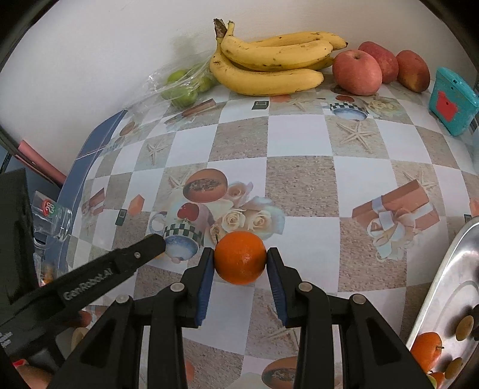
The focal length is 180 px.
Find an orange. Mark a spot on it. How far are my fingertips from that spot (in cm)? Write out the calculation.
Where the fingertips would meet: at (240, 256), depth ~ 12.9 cm
Orange: at (240, 258), depth ~ 10.9 cm
Forward = object depth - fingertip depth = 10.9 - 12.9 = -2.0 cm
Right of the fingertips ~ 0.0 cm
Down from the fingertips ~ -0.4 cm
Straight-line distance = sqrt(forward**2 + right**2 + down**2) = sqrt((-2.0)**2 + 0.0**2 + (-0.4)**2) = 2.0 cm
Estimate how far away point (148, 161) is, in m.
0.242
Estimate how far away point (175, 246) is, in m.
0.175
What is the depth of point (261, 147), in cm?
18.8
